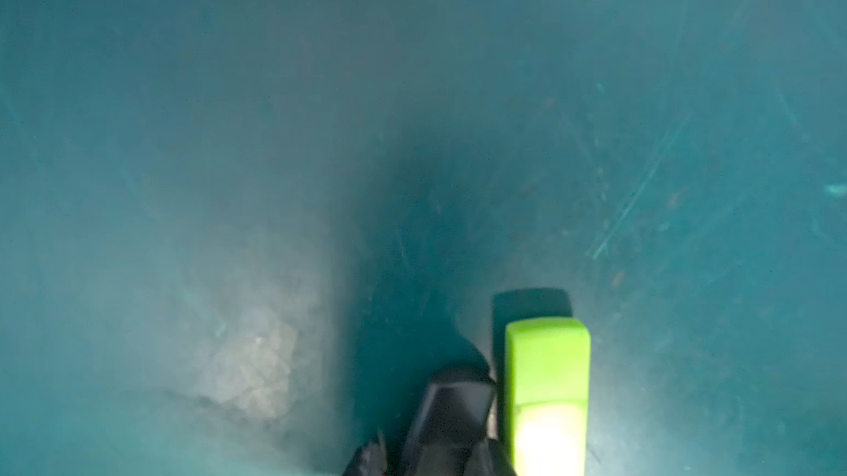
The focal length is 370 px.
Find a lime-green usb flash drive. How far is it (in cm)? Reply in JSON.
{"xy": [547, 344], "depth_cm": 8.2}
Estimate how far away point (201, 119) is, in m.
0.074
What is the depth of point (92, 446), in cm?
9.0
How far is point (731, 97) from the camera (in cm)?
7.9
